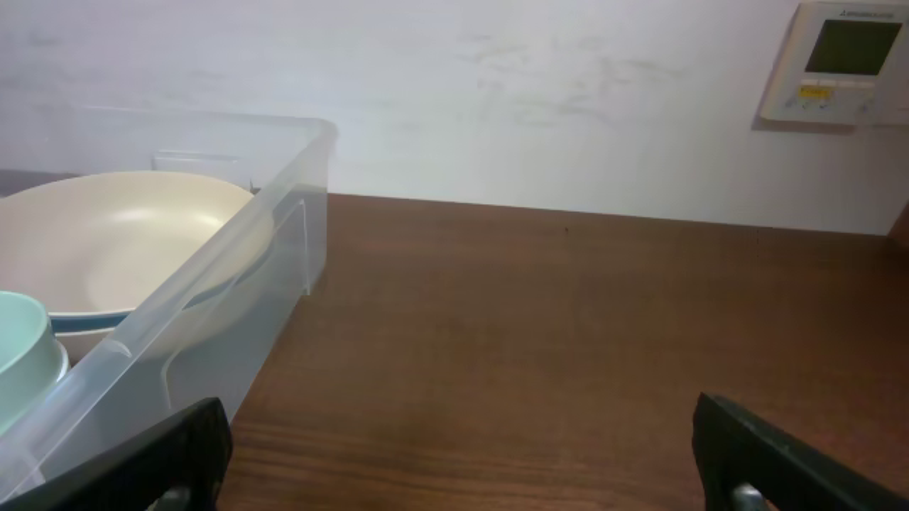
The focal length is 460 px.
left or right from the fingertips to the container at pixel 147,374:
left
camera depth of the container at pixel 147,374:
179 mm
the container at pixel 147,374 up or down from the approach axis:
down
